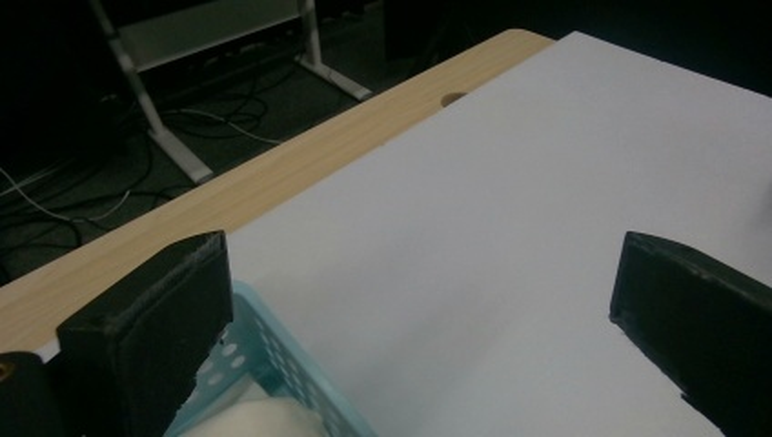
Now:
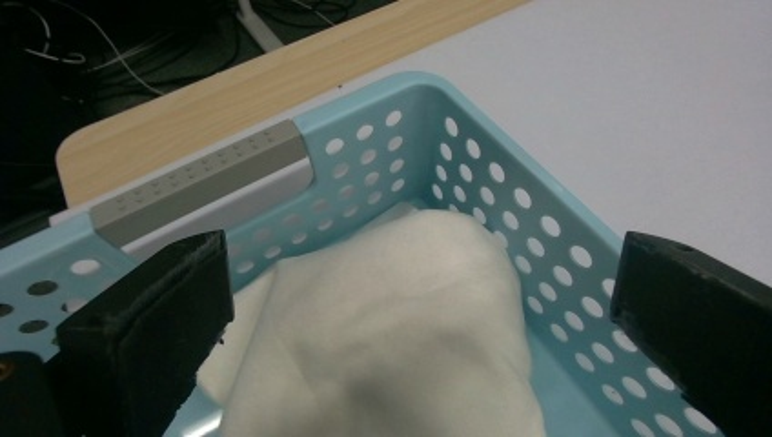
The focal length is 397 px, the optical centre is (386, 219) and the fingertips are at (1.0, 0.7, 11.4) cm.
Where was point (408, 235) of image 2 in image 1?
[227, 430]
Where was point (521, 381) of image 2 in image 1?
out of view
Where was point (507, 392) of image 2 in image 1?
out of view
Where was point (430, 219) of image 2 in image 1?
[248, 411]
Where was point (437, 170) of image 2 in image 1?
[266, 348]
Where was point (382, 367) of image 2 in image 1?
out of view
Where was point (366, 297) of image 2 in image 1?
out of view
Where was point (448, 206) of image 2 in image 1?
[283, 377]
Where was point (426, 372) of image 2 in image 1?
out of view
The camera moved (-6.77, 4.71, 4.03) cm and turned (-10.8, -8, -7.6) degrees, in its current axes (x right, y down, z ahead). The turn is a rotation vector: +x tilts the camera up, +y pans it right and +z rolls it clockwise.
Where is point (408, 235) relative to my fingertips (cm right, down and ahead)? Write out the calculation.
Match in image 1: (227, 430)
Lens distortion: small
Without the rotation = (227, 430) rotated by (10.8, 8, 7.6) degrees = (278, 319)
Disparity in x = 278 - 408 = -130 px
Pixels from centre = 278 - 386 = -108 px
Depth = (focal length * move right - pixels from centre * move ahead) / disparity = (397 * (-6.77) - (-108) * 4.03) / (-130) = (-2687.69 - (-435.24)) / (-130) = -2252.45 / (-130) = 17.3 cm
Right of the camera = (x - centre x) * depth / focal length = (408 - 386) * 17.3 / 397 = 1.0 cm
Down from the camera = (y - centre y) * depth / focal length = (235 - 219) * 17.3 / 397 = 0.7 cm
From the fingertips = (right, down, depth) - fingertips = (1.0, 0.7, 17.3) - (1.0, 0.7, 11.4) = (0.0, 0.0, 5.9) cm
Between the fingers? no
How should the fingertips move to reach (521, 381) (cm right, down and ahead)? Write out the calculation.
Match in image 1: out of view, so can't triangulate
Depth ≈ 13.8 cm
Right of the camera = (x - centre x) * depth / focal length = (521 - 386) * 13.8 / 397 = 4.7 cm
Down from the camera = (y - centre y) * depth / focal length = (381 - 219) * 13.8 / 397 = 5.6 cm
From the fingertips = (right, down, depth) - fingertips = (4.7, 5.6, 13.8) - (1.0, 0.7, 11.4) = (3.7, 4.9, 2.4) cm
Between the fingers? no
